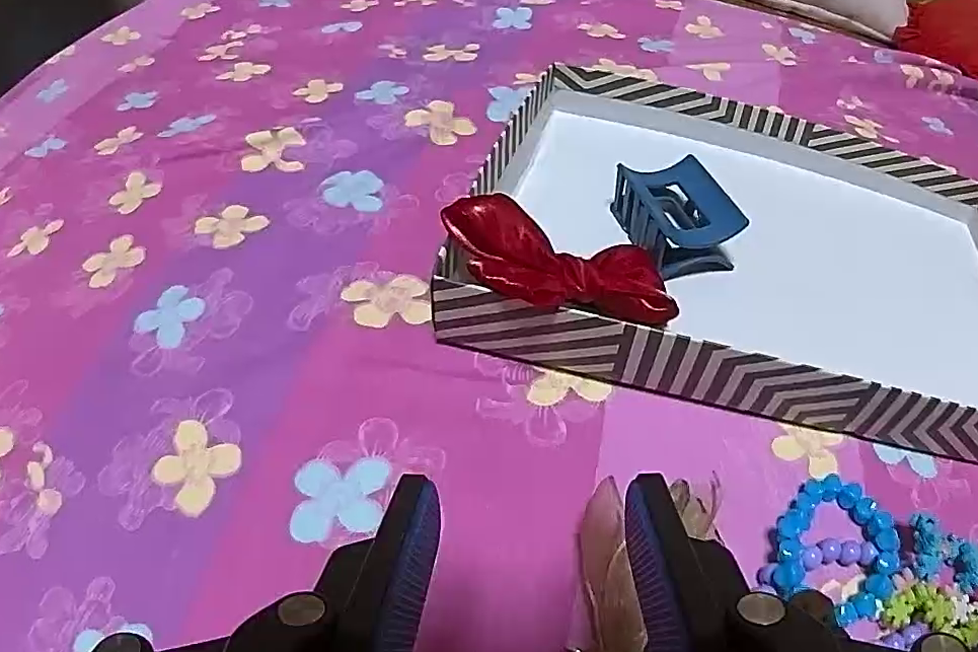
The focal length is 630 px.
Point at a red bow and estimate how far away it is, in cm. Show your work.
Pixel: (509, 251)
Endpoints: (443, 221), (677, 312)
Span in pixels = √((677 - 443)² + (312 - 221)²) = 251 px
Real span ≈ 10.6 cm
Depth = focal length × real span / span in pixels = 630 × 10.6 / 251 = 26.6 cm
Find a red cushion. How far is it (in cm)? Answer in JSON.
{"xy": [976, 27], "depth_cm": 67.1}
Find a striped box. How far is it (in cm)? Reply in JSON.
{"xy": [587, 343], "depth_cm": 24.4}
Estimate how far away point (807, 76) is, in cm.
49.2
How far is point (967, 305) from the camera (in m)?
0.319
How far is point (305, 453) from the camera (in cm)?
22.6
